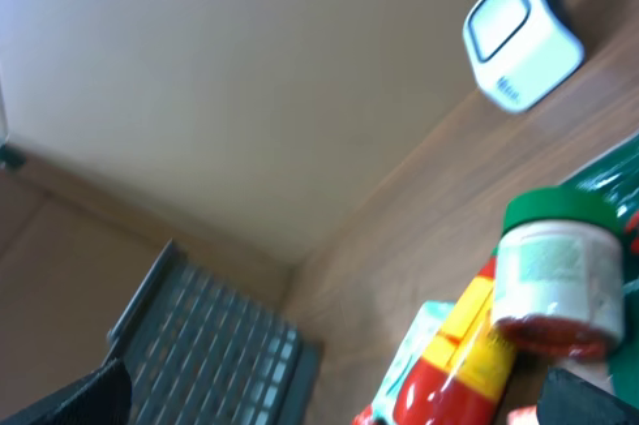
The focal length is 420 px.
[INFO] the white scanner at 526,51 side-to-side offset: right 7.1in
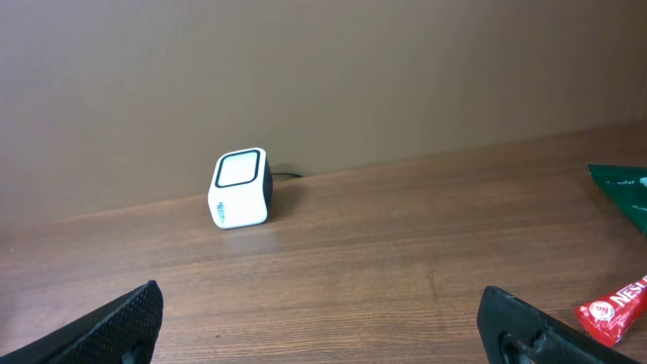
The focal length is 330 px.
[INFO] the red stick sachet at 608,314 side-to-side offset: right 8.9in
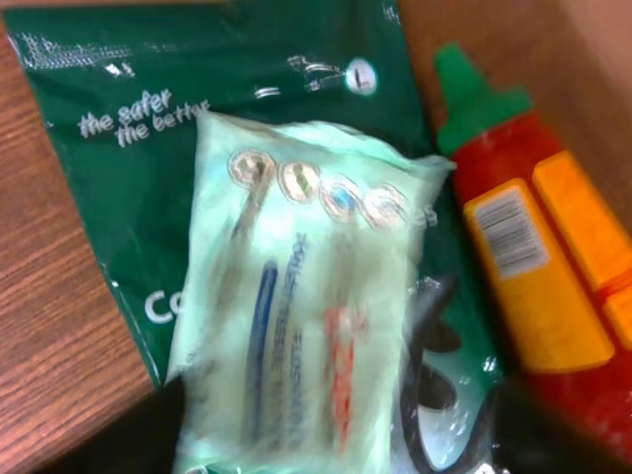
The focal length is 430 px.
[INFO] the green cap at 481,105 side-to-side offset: right 2.3in
